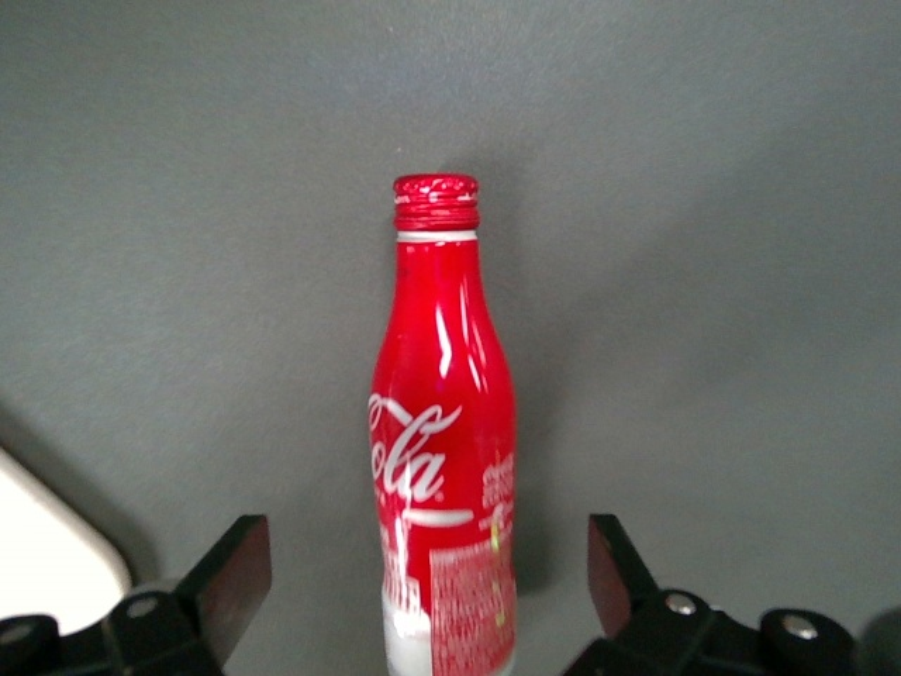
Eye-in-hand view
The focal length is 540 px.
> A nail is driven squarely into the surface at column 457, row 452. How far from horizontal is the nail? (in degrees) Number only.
78
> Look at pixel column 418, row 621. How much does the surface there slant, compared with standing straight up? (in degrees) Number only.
69
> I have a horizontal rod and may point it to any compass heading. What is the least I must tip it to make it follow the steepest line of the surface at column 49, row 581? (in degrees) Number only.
0
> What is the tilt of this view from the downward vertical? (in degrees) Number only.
12
